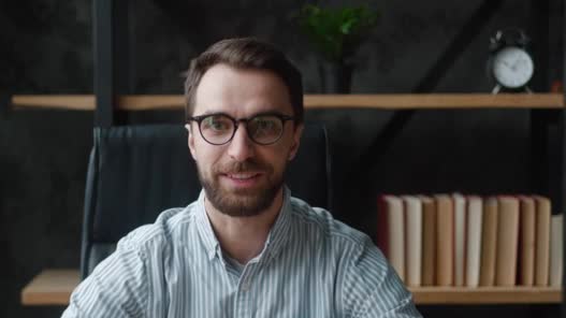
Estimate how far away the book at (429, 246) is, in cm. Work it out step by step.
Edge pixels: (429, 197), (429, 285)
True size ≈ 18.5 cm
Size in the image = 285 − 197 = 88 px
Focal length ≈ 1270 px
Depth = focal length × true size / size in the image = 1270 × 18.5 / 88 = 267.0 cm
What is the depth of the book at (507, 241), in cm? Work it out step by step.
Edge pixels: (508, 195), (506, 286)
True size ≈ 18.9 cm
Size in the image = √((508 − 506)² + (286 − 195)²) = 91 px
Depth = focal length × true size / size in the image = 1270 × 18.9 / 91 = 263.8 cm
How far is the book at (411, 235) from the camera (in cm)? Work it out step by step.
Edge pixels: (412, 195), (414, 287)
True size ≈ 19.0 cm
Size in the image = √((414 − 412)² + (287 − 195)²) = 92 px
Depth = focal length × true size / size in the image = 1270 × 19.0 / 92 = 262.3 cm
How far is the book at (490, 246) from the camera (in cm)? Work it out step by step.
Edge pixels: (491, 196), (487, 286)
True size ≈ 18.8 cm
Size in the image = √((491 − 487)² + (286 − 196)²) = 90 px
Depth = focal length × true size / size in the image = 1270 × 18.8 / 90 = 265.3 cm
